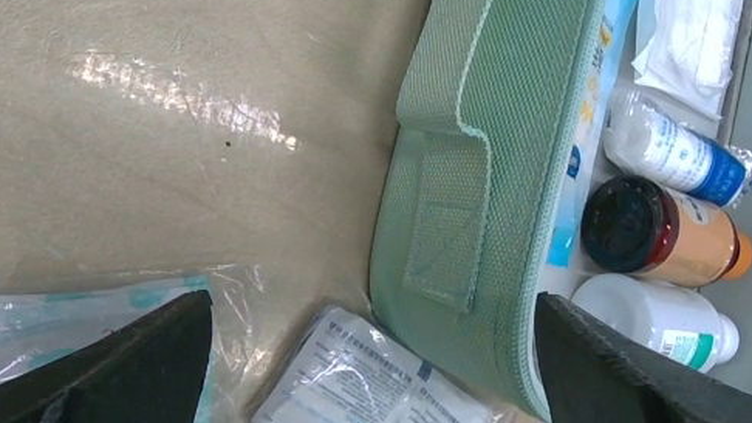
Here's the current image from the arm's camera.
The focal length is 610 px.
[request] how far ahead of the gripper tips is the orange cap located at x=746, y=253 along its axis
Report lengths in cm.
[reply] About 10.6 centimetres, forward only.
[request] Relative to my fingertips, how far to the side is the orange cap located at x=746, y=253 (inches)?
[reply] My estimate is 7.3 inches to the right.
